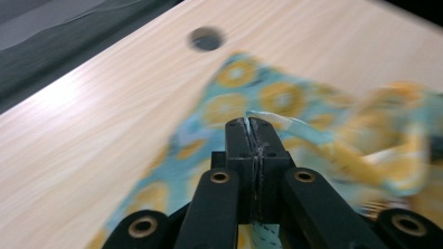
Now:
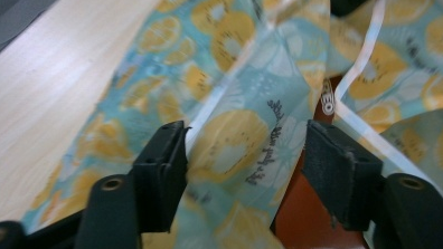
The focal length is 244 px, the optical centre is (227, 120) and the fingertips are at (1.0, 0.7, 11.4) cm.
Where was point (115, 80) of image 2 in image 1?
[174, 149]
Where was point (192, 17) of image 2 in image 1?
[260, 99]
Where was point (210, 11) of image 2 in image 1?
[277, 97]
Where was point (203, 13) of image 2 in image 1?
[270, 97]
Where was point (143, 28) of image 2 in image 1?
[206, 99]
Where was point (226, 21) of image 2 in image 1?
[293, 110]
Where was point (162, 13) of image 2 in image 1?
[227, 88]
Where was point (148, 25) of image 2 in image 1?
[211, 96]
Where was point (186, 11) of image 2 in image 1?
[253, 92]
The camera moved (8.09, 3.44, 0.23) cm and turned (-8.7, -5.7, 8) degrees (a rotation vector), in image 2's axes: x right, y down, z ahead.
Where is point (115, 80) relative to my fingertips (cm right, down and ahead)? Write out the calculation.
In image 1: (174, 149)
Lens distortion: small
With the camera's turn undone = (174, 149) rotated by (8.7, 5.7, -8) degrees = (201, 117)
Disparity in x = 201 − 115 = 86 px
Pixels from centre = 201 − 227 = -26 px
Depth = (focal length × move right − pixels from centre × move ahead) ÷ disparity = (244 × 8.09 − (-26) × 0.23) ÷ 86 = (1973.96 − (-5.98)) ÷ 86 = 1979.94 ÷ 86 = 23.0 cm
Right of the camera = (x − centre x) × depth ÷ focal length = (115 − 227) × 23.0 ÷ 244 = -10.6 cm
Down from the camera = (y − centre y) × depth ÷ focal length = (80 − 120) × 23.0 ÷ 244 = -3.8 cm
From the fingertips = (right, down, depth) − fingertips = (-10.6, -3.8, 23.0) − (1.0, 0.7, 11.4) = (-11.6, -4.5, 11.6) cm
If I closed now, would that point be between the fingertips? no
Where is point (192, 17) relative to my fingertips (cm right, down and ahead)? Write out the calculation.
In image 1: (260, 99)
Lens distortion: small
With the camera's turn undone = (260, 99) rotated by (8.7, 5.7, -8) degrees = (280, 54)
Disparity in x = 280 − 192 = 88 px
Pixels from centre = 280 − 227 = 53 px
Depth = (focal length × move right − pixels from centre × move ahead) ÷ disparity = (244 × 8.09 − 53 × 0.23) ÷ 88 = (1973.96 − 12.19) ÷ 88 = 1961.77 ÷ 88 = 22.3 cm
Right of the camera ≈ -3.2 cm
Down from the camera ≈ -9.6 cm
From the fingertips = (right, down, depth) − fingertips = (-3.2, -9.6, 22.3) − (1.0, 0.7, 11.4) = (-4.2, -10.3, 10.9) cm
If I closed now, would that point be between the fingertips? no
